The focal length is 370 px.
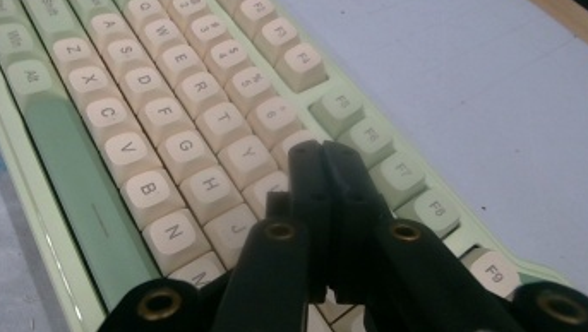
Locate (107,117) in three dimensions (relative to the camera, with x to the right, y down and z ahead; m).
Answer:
(-0.071, -0.019, 0.141)

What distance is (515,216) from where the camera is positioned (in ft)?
0.630

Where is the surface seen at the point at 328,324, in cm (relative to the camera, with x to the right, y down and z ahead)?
(1.0, 4.7, 11.0)

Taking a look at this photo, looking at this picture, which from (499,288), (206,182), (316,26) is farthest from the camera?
(316,26)

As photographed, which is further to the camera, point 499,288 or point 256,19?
point 256,19

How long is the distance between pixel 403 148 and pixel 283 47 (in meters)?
0.071

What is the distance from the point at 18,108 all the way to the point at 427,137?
0.195m

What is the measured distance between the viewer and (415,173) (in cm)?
14.3

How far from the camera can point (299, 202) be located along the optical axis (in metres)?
0.084

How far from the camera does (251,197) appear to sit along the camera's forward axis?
0.136 m

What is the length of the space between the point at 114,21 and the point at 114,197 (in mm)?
88

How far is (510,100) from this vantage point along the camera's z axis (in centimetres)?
24.0

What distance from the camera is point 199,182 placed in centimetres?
13.4

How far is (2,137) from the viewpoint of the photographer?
14.0cm

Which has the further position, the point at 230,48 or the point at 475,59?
the point at 475,59

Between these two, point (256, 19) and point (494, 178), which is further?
point (494, 178)

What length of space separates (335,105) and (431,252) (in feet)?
0.319

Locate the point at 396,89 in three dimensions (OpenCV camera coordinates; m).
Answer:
(0.062, -0.046, 0.224)

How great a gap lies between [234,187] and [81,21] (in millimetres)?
112

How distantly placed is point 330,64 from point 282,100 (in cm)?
3.8

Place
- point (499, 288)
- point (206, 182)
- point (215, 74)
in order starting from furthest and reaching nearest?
point (215, 74) > point (206, 182) > point (499, 288)

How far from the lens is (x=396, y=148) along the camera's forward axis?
15.0 cm

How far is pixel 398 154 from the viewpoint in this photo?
0.479 ft
